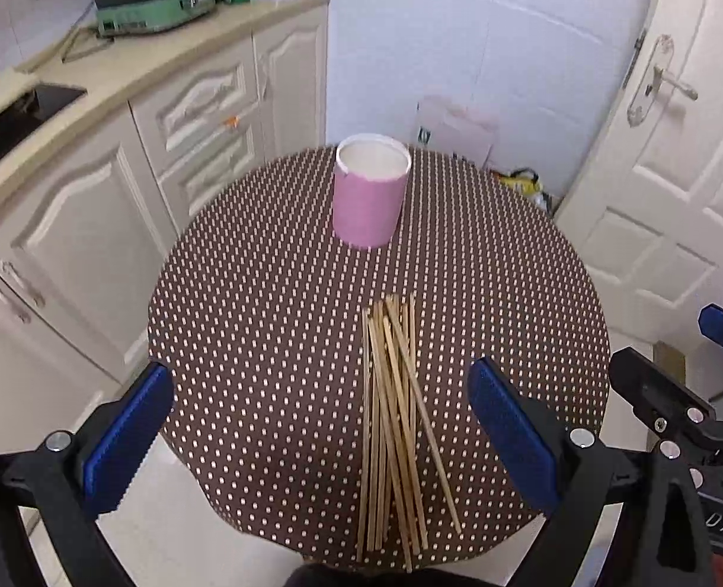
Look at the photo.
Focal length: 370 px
Can you see the counter? Return a boolean.
Answer: True
Point to a brown polka-dot cloth, then give the depth in millimeters.
Answer: (272, 333), 362 mm
So how far away from us is the surface at (136, 292) in this picture (millimeters)? Just the number.
Answer: 782
Judging from the image, how far is the surface at (530, 277) from the surface at (286, 92) (millimeters)? Just the number.
Answer: 935
Where in the image do you see a green appliance, and how far from the camera (in millimeters)?
Answer: (147, 4), 530 mm
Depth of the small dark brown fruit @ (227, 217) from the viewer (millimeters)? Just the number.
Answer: No small dark brown fruit visible.
